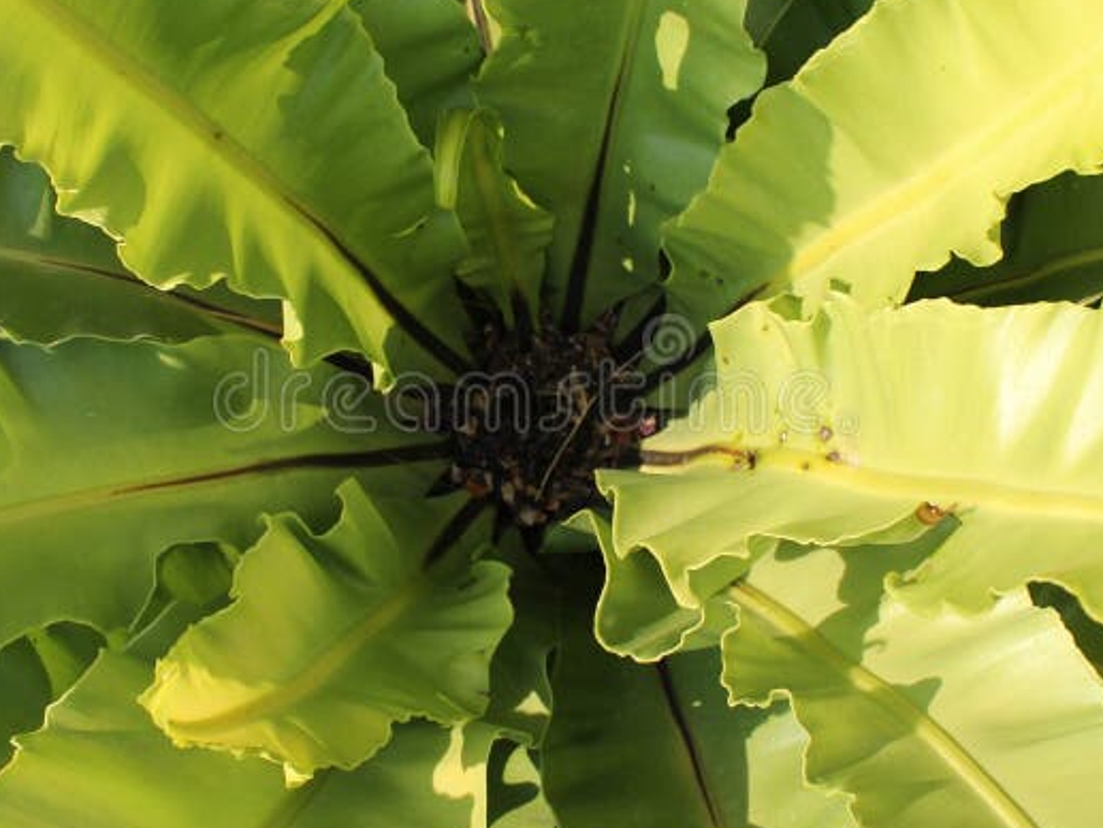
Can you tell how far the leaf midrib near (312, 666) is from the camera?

It's roughly 859 millimetres from the lens.

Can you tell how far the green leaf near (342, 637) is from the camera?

It's roughly 894 millimetres from the lens.

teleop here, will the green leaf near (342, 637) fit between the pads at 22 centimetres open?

Yes

